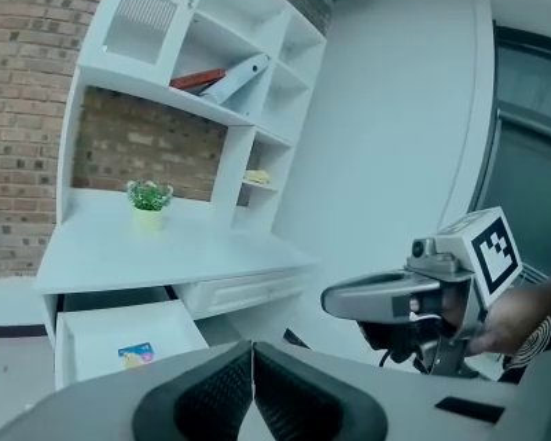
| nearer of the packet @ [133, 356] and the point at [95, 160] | the packet @ [133, 356] |
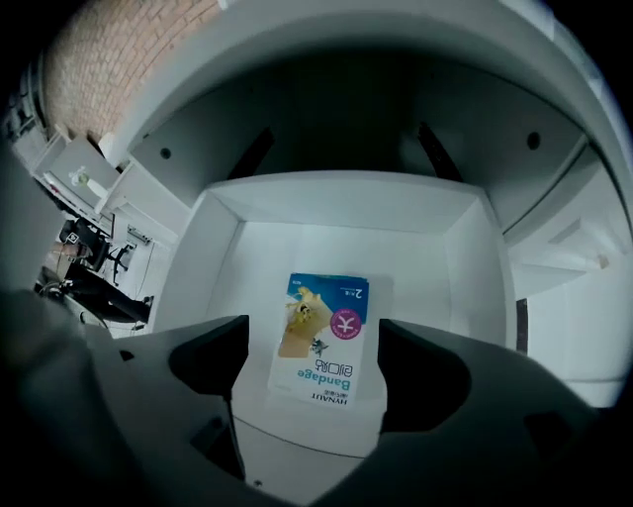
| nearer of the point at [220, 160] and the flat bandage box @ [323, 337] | the flat bandage box @ [323, 337] |
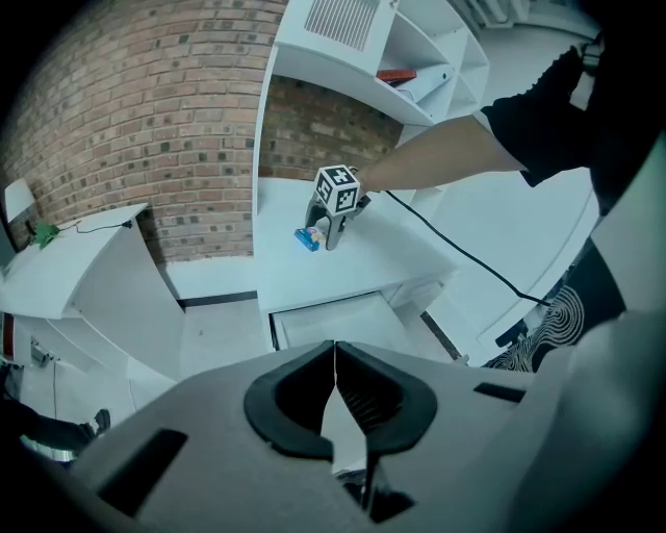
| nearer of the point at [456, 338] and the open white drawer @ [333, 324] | the open white drawer @ [333, 324] |
